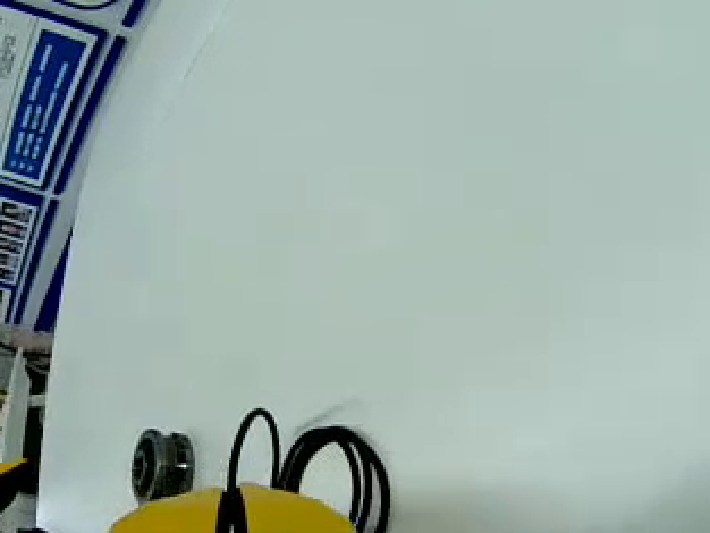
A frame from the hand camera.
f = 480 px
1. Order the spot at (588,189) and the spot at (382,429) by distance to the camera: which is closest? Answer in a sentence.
Of the spot at (588,189) and the spot at (382,429), nearest the camera position is the spot at (588,189).
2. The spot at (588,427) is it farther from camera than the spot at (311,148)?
nope
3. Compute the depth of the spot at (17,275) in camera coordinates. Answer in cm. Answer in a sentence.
The spot at (17,275) is at a depth of 294.8 centimeters.
